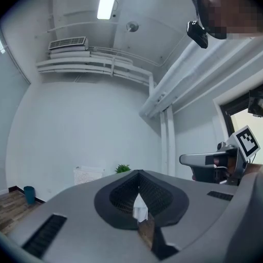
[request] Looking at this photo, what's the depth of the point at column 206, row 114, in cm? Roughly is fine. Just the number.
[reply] 72
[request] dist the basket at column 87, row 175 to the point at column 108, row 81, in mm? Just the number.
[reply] 1915
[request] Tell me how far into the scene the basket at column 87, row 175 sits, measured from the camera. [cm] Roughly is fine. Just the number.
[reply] 77
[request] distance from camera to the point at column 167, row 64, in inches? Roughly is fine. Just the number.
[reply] 54
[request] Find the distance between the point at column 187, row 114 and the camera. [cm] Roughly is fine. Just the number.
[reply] 103
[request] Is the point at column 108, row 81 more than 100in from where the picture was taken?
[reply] No.
